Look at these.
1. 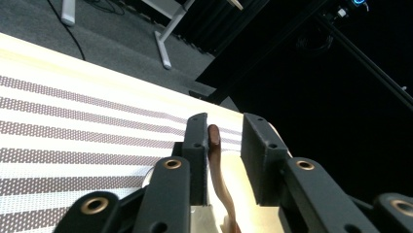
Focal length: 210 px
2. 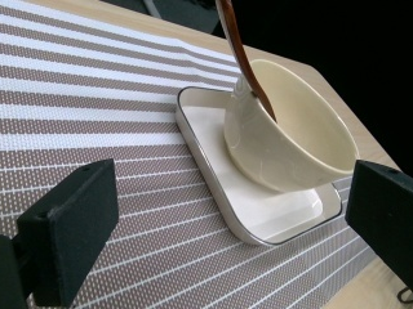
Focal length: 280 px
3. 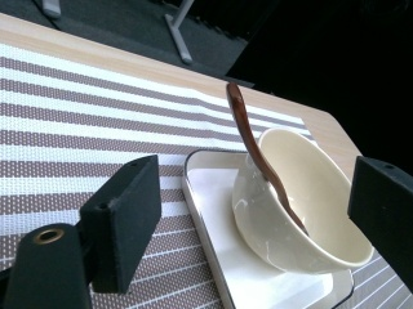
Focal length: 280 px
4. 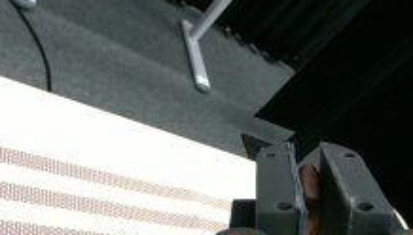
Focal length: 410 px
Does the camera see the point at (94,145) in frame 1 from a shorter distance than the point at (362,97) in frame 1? Yep
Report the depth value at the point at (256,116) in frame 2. 19.3 centimetres
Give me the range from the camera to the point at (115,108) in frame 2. 21.3 centimetres
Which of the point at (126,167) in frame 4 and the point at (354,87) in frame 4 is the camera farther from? The point at (354,87) in frame 4
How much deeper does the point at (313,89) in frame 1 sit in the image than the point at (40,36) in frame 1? 21.8 centimetres
